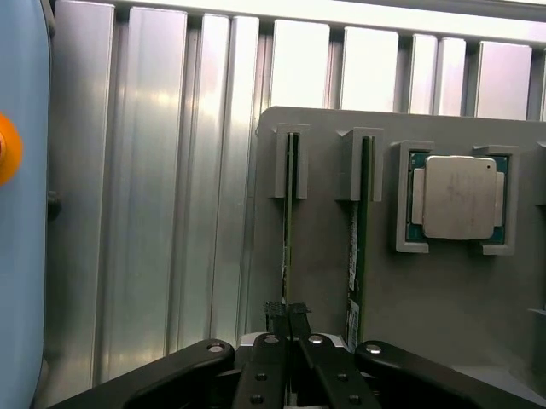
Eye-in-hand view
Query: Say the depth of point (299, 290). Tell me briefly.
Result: Around 183 mm.
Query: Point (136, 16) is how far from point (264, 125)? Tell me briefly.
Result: Straight line: 93 mm.
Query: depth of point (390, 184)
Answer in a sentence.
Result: I'd say 182 mm.
